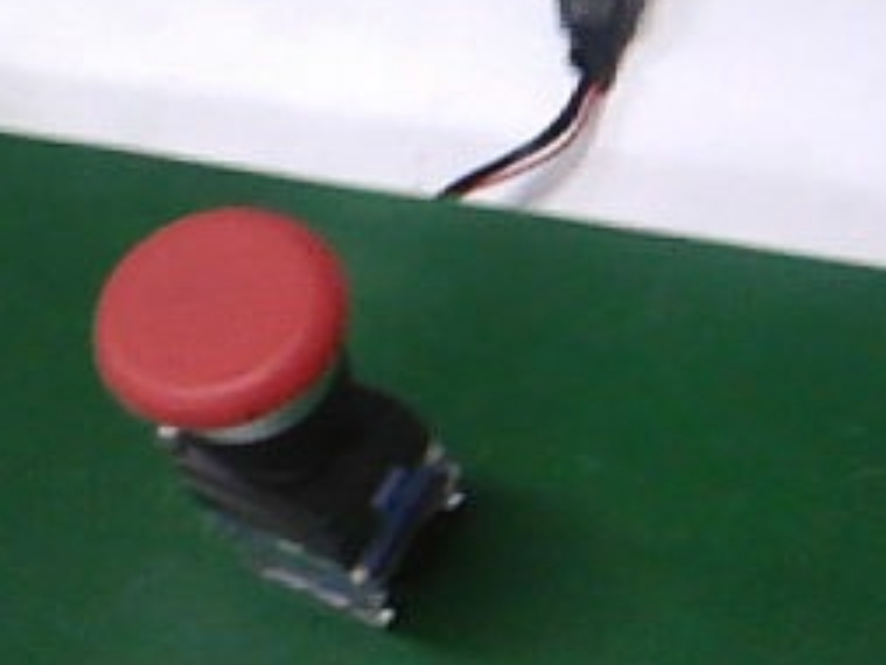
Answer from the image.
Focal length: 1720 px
[INFO] the red button width: 3.4 centimeters
[INFO] closer one (the red button, the green conveyor belt): the red button
[INFO] straight-line distance the red button at 225,309 to the green conveyor belt at 877,621: 12.4 centimeters
